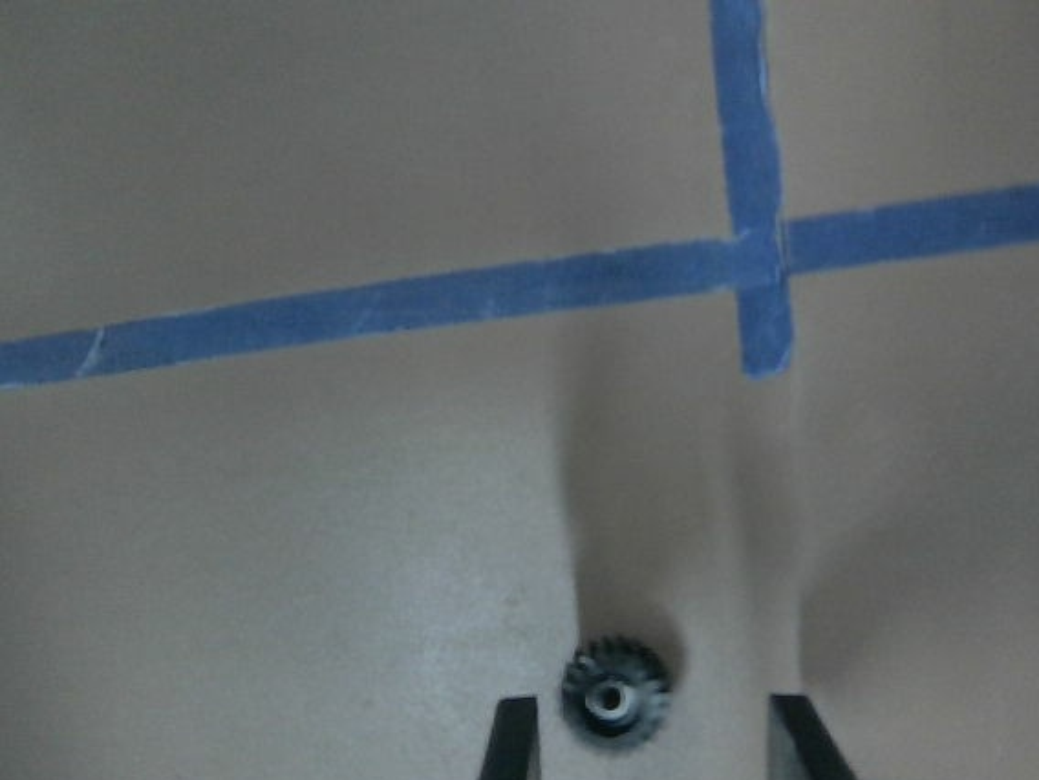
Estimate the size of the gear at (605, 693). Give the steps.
Physical size: about 2.2 cm
Edges: (562, 693), (668, 693)
Size in pixels = 668 - 562 = 106 px
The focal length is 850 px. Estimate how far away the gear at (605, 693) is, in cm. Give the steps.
Distance from the camera = focal length * physical size / size in pixels = 850 * 2.2 / 106 = 17.6 cm
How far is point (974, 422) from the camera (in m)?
0.158
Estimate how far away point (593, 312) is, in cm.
16.4
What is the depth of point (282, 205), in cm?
16.8
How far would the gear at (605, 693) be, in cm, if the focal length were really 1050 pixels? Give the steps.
Distance from the camera = focal length * physical size / size in pixels = 1050 * 2.2 / 106 = 21.8 cm
